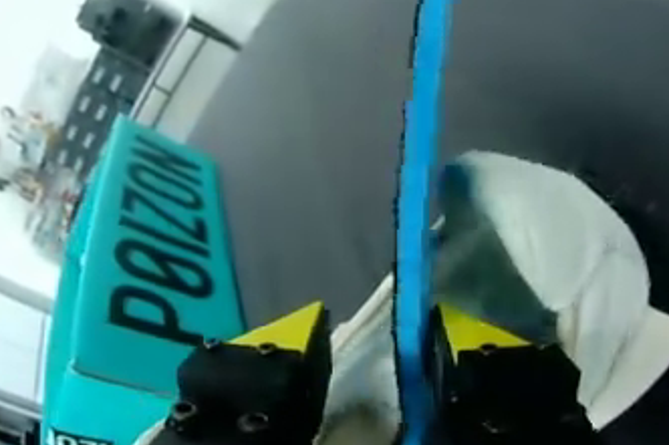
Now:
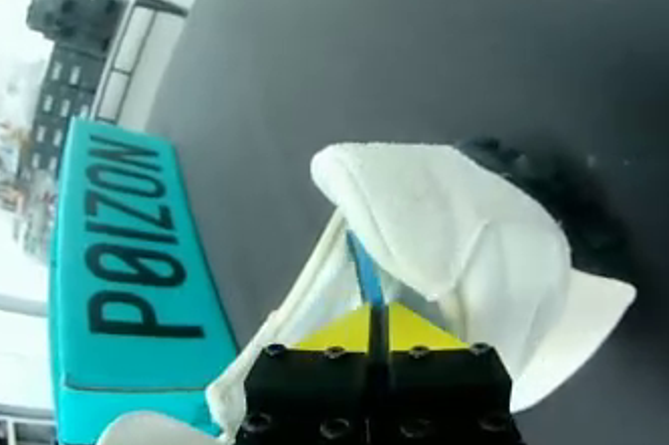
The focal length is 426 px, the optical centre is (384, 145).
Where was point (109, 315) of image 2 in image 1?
[131, 310]
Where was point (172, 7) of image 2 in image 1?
[223, 36]
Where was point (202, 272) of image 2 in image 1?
[230, 289]
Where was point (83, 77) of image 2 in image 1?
[124, 86]
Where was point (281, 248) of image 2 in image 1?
[322, 274]
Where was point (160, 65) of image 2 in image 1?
[201, 91]
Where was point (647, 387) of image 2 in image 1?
out of view
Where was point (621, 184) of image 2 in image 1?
out of view
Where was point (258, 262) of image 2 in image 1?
[295, 286]
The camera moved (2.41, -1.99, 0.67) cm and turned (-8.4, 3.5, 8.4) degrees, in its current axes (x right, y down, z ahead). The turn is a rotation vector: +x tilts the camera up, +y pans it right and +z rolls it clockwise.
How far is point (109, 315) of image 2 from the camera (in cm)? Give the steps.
In image 1: (131, 310)
Lens distortion: too large to triangulate
Depth ≈ 27.4 cm
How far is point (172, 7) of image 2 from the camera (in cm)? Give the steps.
In image 1: (223, 36)
Lens distortion: too large to triangulate
Depth ≈ 246.1 cm
